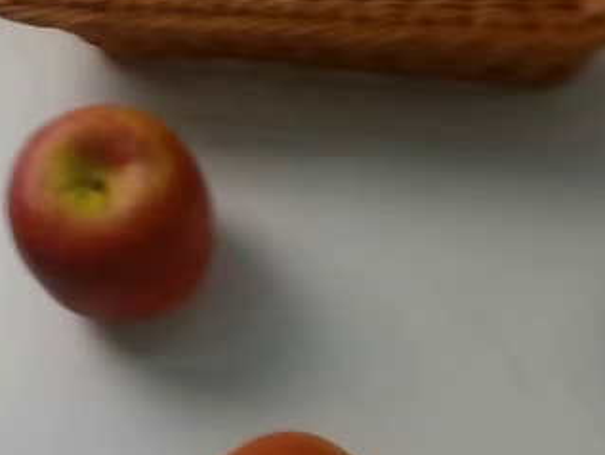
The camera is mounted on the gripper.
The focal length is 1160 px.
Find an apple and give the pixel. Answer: (111, 213)
